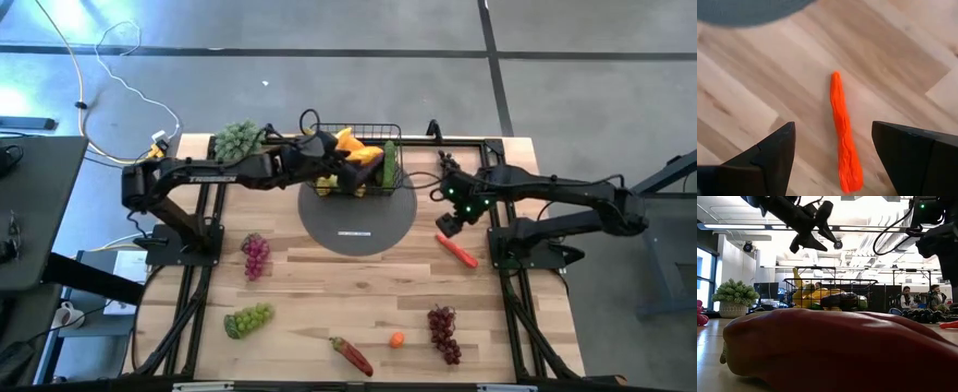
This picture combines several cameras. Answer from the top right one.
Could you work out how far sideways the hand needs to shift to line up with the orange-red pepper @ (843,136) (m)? 0.018 metres to the right
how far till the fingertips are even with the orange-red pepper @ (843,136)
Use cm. around 7.5 centimetres
